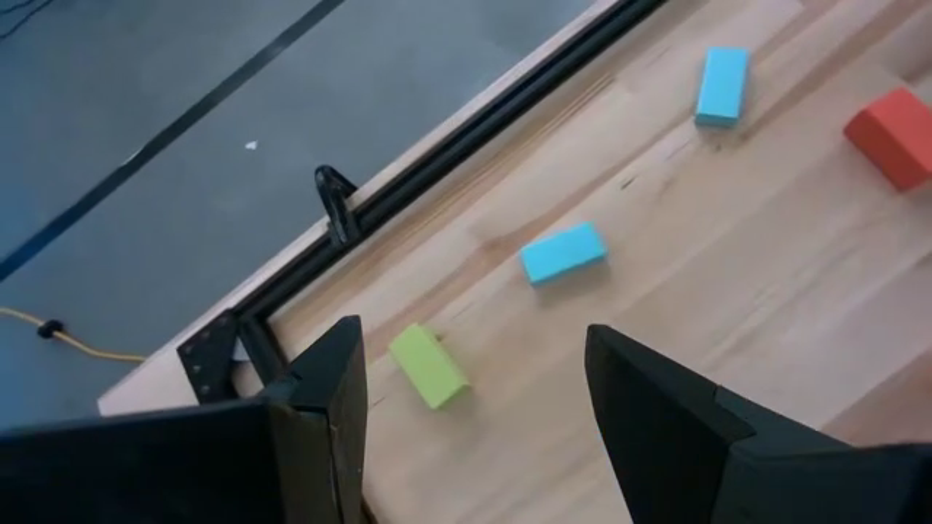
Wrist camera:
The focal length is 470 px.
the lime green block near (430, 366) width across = 35 millimeters.
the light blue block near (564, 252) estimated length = 62 millimeters.
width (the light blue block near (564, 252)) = 32 millimeters.
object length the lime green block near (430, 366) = 60 millimeters.
